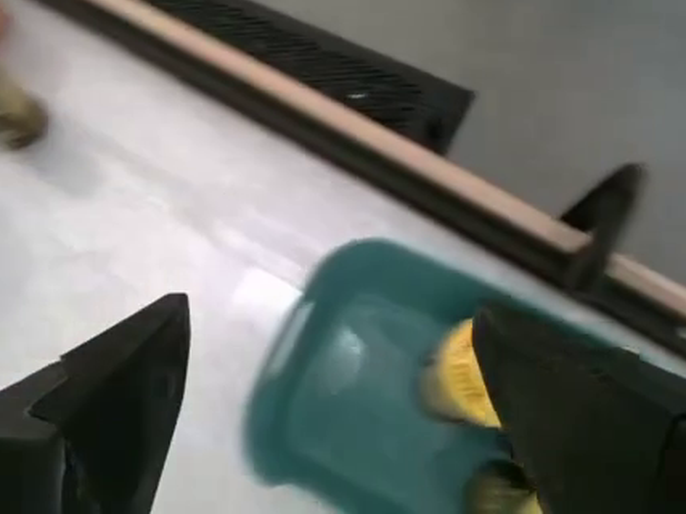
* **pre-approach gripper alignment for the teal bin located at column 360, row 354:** 38mm to the right and 146mm down
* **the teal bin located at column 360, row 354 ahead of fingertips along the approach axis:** 199mm
